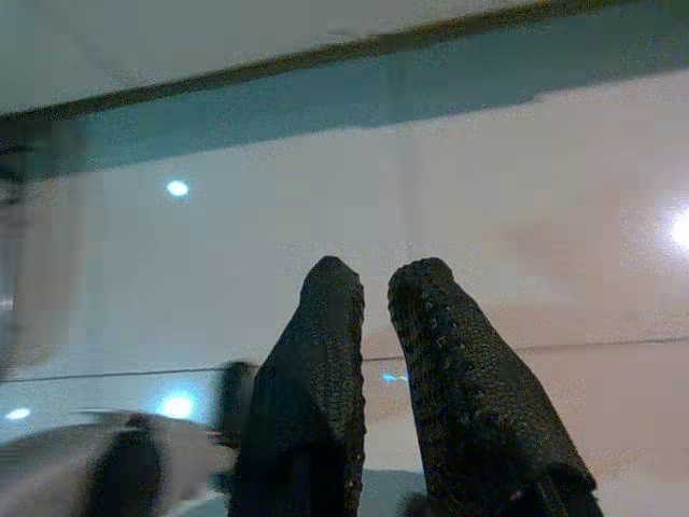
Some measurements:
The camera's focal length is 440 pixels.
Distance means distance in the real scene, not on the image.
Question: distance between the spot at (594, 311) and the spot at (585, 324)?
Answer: 2.1 centimetres

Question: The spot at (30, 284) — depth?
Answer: 86.2 centimetres

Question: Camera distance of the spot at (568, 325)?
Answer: 56.2 centimetres

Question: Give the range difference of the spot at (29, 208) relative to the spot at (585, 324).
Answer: 32.8 centimetres

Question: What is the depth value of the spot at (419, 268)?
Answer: 9.2 centimetres

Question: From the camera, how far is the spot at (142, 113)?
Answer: 85.1 centimetres

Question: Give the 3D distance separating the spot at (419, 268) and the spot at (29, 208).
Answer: 103.5 centimetres

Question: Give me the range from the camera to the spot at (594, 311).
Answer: 55.8 centimetres

